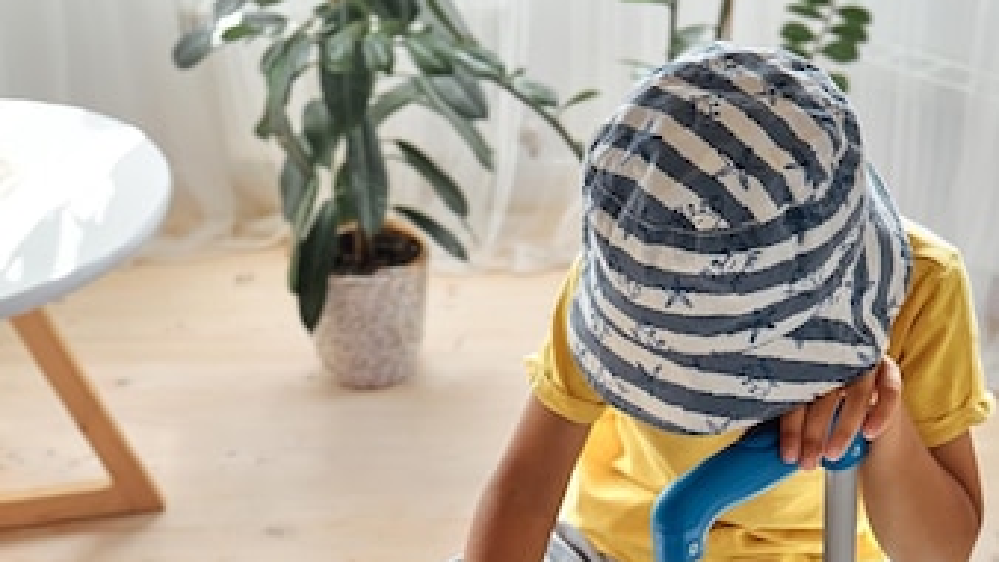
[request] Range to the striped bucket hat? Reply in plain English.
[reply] 1.79 metres from the camera.
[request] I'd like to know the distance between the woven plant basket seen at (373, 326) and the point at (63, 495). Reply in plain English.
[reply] Best guess: 0.49 metres.
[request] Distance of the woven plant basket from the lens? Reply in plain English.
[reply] The camera is 3.75 metres from the woven plant basket.
